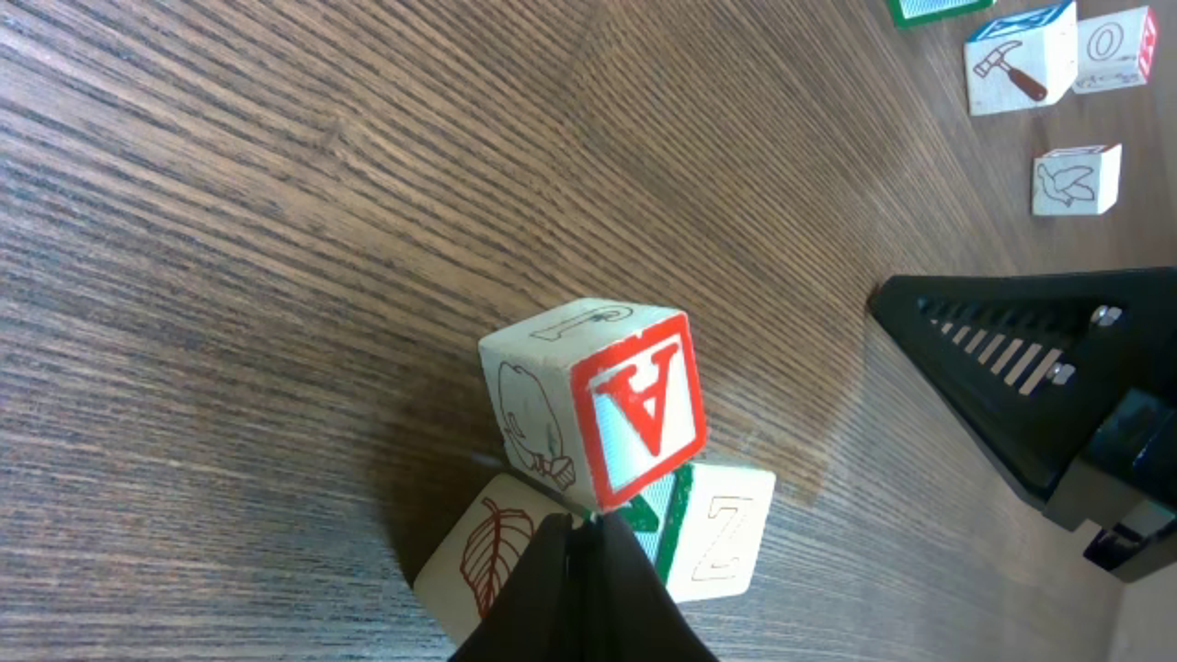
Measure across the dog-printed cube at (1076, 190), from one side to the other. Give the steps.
Actual size ≈ 3.3 cm
Opposite edges: (1076, 148), (1076, 214)
Apparent size = 214 − 148 = 66 px
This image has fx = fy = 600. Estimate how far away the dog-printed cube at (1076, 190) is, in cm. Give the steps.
Distance = focal length × actual size / apparent size = 600 × 3.3 / 66 = 30.0 cm
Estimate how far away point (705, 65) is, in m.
0.149
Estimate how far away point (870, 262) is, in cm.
21.5
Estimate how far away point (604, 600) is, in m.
0.069
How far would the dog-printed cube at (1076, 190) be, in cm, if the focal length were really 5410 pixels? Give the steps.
Distance = focal length × actual size / apparent size = 5410 × 3.3 / 66 = 270.5 cm
